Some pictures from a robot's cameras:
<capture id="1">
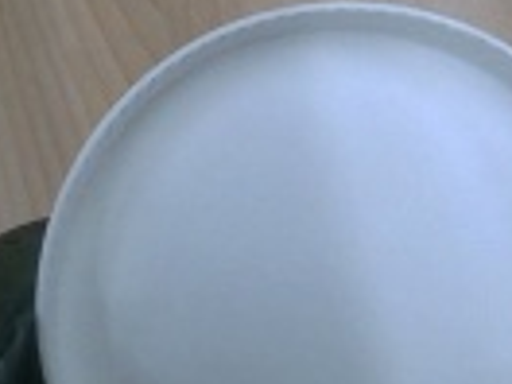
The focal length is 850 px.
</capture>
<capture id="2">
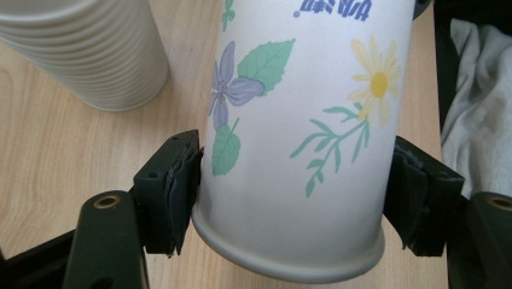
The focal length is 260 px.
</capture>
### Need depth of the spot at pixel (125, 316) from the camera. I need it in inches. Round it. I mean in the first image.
3 inches

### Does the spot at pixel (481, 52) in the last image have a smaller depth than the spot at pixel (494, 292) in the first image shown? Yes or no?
no

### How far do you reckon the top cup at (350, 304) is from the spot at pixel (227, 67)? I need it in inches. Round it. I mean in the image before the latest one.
1 inch

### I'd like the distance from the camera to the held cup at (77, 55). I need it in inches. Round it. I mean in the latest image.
5 inches

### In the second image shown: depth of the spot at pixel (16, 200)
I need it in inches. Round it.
7 inches

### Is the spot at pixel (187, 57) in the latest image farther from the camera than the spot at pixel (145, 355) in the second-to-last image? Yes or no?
yes

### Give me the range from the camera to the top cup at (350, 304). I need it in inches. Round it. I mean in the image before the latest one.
3 inches

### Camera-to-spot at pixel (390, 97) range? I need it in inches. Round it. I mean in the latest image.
3 inches

